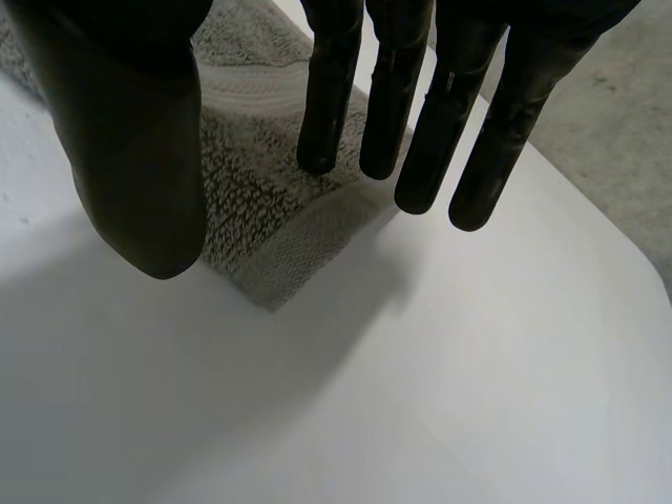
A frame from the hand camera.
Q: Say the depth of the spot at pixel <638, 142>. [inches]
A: 20.7in
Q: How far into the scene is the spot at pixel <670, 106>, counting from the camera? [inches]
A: 19.6in
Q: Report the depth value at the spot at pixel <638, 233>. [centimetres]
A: 56.7cm
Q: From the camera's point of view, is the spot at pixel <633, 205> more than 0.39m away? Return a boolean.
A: true
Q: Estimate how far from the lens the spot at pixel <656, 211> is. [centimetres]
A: 54.7cm
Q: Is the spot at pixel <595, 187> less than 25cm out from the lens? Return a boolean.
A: false
